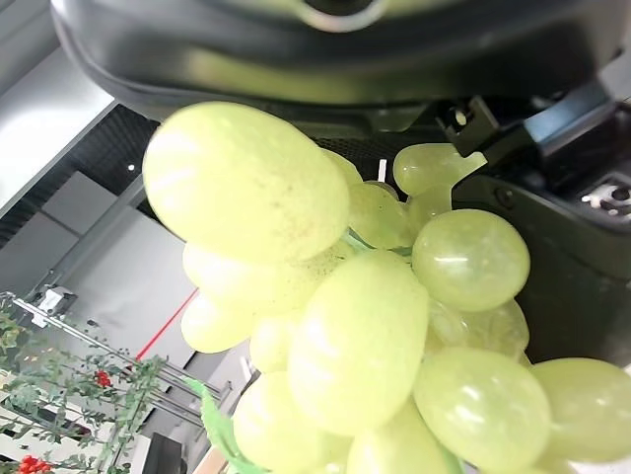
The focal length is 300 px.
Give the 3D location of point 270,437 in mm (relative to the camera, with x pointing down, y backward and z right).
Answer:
(39, -62, -12)

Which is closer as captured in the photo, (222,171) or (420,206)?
(222,171)

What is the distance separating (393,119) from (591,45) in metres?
0.03

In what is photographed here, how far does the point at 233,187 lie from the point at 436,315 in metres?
0.05

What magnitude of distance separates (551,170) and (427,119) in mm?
26

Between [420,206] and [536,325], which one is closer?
[536,325]

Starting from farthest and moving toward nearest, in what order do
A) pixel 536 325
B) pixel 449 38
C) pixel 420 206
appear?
pixel 420 206
pixel 536 325
pixel 449 38

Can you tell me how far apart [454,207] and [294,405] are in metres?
0.06

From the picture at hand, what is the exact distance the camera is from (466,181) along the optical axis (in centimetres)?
6.5

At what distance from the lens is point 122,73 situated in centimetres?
5.0

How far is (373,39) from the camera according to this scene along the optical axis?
0.142 feet

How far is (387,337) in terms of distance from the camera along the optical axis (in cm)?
5.2

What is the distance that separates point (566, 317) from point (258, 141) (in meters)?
0.07

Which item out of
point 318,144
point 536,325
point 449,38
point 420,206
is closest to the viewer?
point 449,38

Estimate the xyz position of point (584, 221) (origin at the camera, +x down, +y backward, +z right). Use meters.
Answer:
(-0.004, -0.049, 0.041)

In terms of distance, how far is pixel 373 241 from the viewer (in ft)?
0.28

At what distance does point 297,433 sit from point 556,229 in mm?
63

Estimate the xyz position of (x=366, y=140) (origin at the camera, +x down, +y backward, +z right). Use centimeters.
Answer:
(-3.5, -9.9, 1.1)

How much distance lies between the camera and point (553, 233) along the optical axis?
5.4 centimetres

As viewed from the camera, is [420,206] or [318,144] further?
[318,144]

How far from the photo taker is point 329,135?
6.4cm

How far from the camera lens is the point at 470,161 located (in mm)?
82

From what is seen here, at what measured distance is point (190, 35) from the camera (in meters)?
0.04
